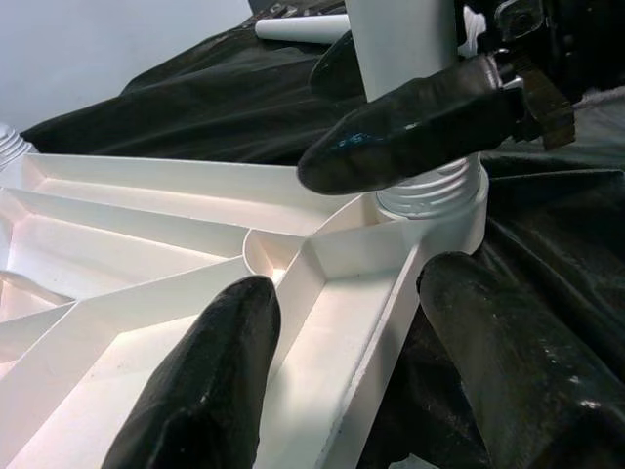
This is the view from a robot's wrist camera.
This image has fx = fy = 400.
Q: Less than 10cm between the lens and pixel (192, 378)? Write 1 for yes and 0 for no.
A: 1
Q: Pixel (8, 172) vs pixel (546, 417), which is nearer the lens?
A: pixel (546, 417)
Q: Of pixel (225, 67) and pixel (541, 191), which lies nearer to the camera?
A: pixel (541, 191)
